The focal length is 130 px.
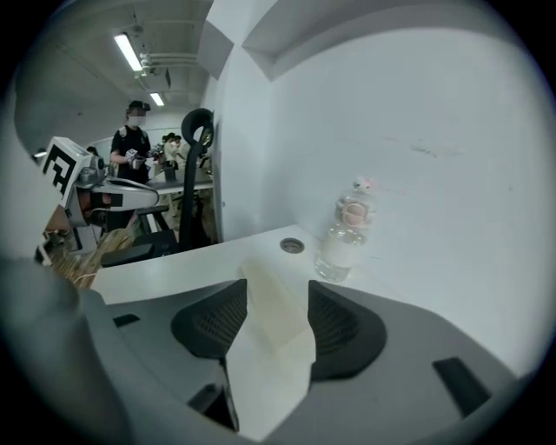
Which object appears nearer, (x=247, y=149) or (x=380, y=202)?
(x=380, y=202)

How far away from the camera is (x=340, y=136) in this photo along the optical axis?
0.863 ft

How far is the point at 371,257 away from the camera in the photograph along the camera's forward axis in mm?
257

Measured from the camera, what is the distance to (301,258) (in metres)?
0.310

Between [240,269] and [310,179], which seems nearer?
[240,269]

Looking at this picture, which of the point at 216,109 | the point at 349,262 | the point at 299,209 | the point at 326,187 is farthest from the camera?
the point at 216,109

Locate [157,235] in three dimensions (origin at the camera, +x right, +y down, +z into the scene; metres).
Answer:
(-0.819, 0.095, 0.694)

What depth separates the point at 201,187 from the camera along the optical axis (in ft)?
3.317

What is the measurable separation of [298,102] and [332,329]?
519mm

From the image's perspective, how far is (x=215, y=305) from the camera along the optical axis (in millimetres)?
58

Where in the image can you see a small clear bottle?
[347,230]

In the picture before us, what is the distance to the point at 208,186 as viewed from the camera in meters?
1.038

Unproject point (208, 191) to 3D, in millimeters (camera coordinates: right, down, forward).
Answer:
(-1642, -672, 2765)

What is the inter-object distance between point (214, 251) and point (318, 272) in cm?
24.7

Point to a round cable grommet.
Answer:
(292, 245)

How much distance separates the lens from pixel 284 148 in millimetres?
439

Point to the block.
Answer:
[272,306]

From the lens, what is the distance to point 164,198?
7.058 ft

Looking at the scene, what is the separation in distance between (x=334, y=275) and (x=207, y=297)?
0.798 ft

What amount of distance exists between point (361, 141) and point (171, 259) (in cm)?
49.6
